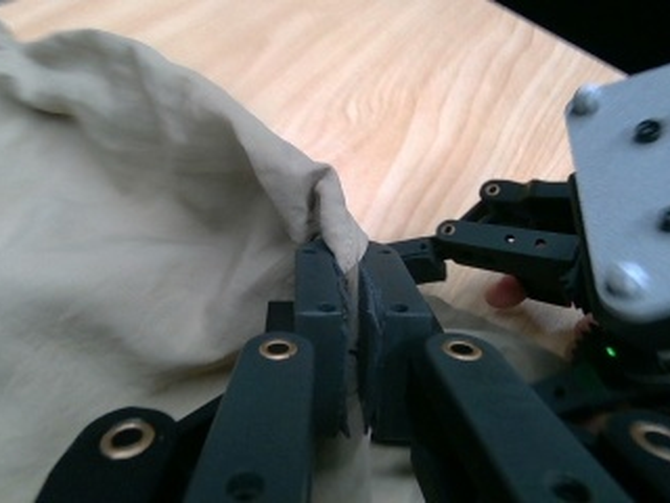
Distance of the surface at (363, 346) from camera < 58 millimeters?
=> no
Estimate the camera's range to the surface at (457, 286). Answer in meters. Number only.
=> 0.221
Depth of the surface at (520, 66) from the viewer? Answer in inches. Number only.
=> 12.5
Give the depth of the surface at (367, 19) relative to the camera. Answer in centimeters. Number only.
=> 30.9
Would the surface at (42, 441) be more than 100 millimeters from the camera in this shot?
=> yes
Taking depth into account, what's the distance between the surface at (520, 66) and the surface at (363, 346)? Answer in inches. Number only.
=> 11.6
